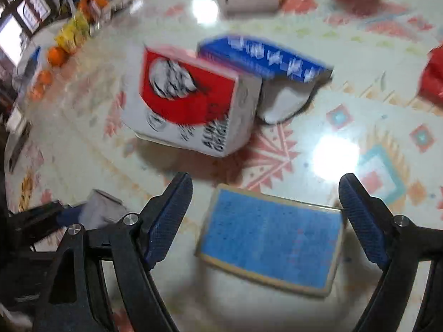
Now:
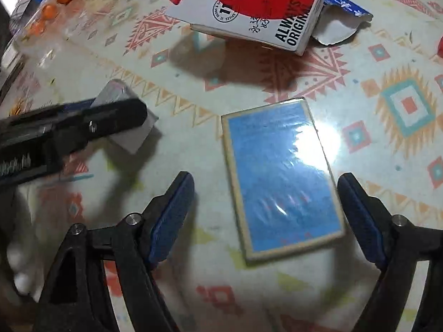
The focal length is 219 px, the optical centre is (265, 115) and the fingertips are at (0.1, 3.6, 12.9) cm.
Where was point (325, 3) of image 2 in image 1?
[267, 77]
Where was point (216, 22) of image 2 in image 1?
[152, 130]
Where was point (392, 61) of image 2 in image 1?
[355, 126]
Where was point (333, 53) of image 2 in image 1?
[282, 131]
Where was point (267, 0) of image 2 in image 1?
[188, 105]
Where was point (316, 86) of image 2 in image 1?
[262, 178]
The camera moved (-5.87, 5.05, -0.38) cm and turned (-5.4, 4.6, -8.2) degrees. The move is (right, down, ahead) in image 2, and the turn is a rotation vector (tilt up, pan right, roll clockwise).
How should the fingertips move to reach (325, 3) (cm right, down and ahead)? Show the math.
In image 1: (267, 77)
Lens distortion: too large to triangulate
Estimated depth ≈ 16.2 cm
Right of the camera ≈ 5.1 cm
Down from the camera ≈ -9.4 cm
From the fingertips = (right, down, depth) - fingertips = (5.1, -9.4, 16.2) - (0.1, 3.6, 12.9) = (5.0, -13.0, 3.3) cm
Would closing now pinch that exact spot? no
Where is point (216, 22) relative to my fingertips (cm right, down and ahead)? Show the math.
In image 1: (152, 130)
Lens distortion: too large to triangulate
Estimated depth ≈ 14.1 cm
Right of the camera ≈ -3.4 cm
Down from the camera ≈ -6.5 cm
From the fingertips = (right, down, depth) - fingertips = (-3.4, -6.5, 14.1) - (0.1, 3.6, 12.9) = (-3.5, -10.1, 1.2) cm
Would closing now pinch that exact spot? no
